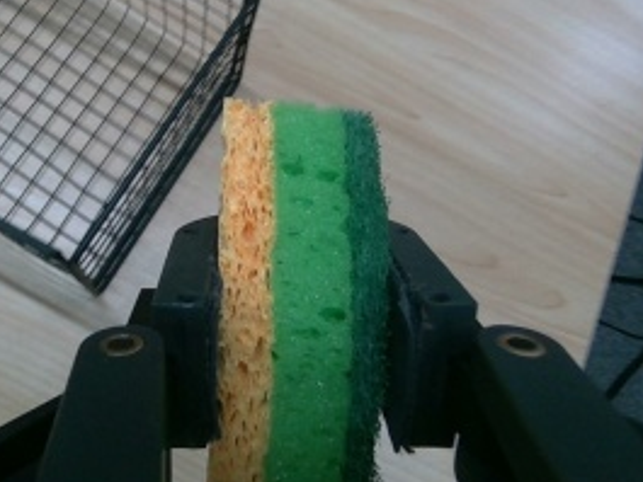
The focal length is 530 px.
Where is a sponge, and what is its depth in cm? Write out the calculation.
Position in the image: (302, 214)
Edge pixels: (222, 307), (385, 314)
Size in the image = √((385 − 222)² + (314 − 307)²) = 163 px
Actual size ≈ 2.5 cm
Depth = focal length × actual size ÷ size in the image = 530 × 2.5 ÷ 163 = 8.1 cm
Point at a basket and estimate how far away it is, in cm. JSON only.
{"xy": [20, 61], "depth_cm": 28.6}
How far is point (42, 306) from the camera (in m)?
0.251
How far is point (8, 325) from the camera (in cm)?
24.7
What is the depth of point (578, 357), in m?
0.277
